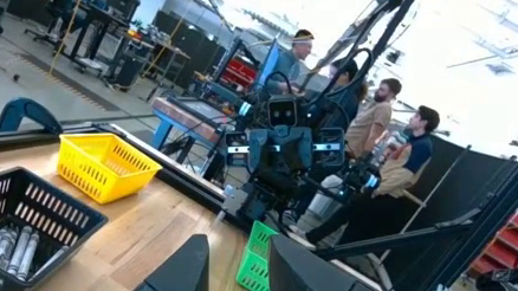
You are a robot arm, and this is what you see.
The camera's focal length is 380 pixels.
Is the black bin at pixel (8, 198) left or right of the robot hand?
left
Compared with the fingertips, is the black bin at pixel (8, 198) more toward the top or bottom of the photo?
top
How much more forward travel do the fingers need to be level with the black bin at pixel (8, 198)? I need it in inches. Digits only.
10.7
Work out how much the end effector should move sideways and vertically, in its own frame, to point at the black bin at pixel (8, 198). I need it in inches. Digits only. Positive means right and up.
(-8.6, -3.6)
